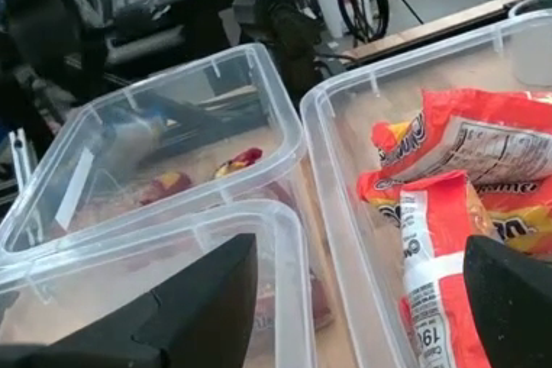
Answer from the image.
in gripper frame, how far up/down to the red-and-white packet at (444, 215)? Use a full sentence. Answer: The TCP, moving up or down in gripper coordinates to center on the red-and-white packet at (444, 215), needs to go 23 millimeters down.
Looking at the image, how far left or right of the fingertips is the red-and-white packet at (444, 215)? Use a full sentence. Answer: The sideways correction needed to align the end effector with the red-and-white packet at (444, 215) is 37 millimeters right.
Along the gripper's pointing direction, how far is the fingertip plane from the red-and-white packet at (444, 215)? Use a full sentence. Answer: The along-axis distance from the fingertips to the red-and-white packet at (444, 215) works out to 66 millimeters.
